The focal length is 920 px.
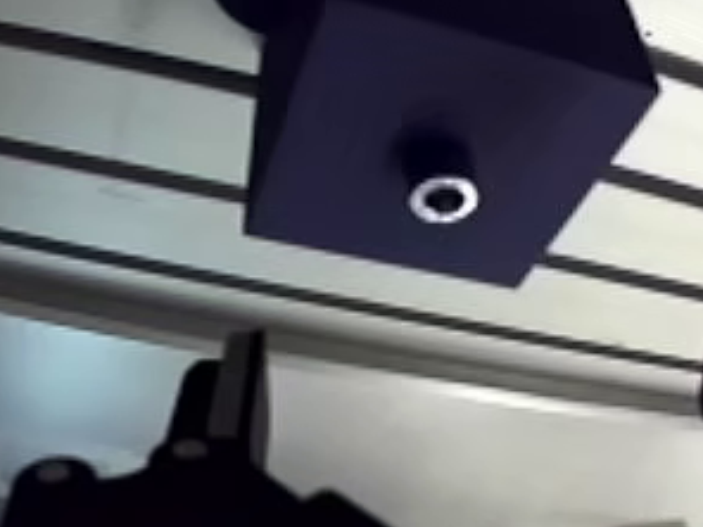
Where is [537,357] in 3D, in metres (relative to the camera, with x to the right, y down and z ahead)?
(0.083, 0.042, 0.398)

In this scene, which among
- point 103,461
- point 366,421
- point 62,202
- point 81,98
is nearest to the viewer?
point 81,98

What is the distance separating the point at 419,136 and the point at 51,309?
0.694ft

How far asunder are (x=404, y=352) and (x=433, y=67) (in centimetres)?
22.4

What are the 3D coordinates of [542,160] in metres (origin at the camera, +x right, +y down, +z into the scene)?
(0.043, -0.023, 0.202)

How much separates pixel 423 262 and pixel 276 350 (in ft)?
0.514

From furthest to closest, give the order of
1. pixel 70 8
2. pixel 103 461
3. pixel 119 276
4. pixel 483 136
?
pixel 103 461 > pixel 119 276 > pixel 70 8 > pixel 483 136

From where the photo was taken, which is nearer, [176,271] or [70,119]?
[70,119]

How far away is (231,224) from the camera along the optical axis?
327 millimetres

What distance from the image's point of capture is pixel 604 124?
19.3 cm

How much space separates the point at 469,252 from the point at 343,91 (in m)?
0.061

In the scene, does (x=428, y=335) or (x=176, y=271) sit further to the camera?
(x=428, y=335)

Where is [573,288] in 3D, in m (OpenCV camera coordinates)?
(0.089, 0.010, 0.357)

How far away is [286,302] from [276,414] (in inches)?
2.88

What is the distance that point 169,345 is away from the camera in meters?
0.365

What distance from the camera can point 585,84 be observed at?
18.4 centimetres

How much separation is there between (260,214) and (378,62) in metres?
0.051

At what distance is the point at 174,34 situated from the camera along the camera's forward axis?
0.259m

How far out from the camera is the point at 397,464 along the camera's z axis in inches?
18.02

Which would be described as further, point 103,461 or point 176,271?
point 103,461

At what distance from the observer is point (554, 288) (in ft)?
1.171

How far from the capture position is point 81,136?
0.290 m

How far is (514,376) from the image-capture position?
40.4 centimetres
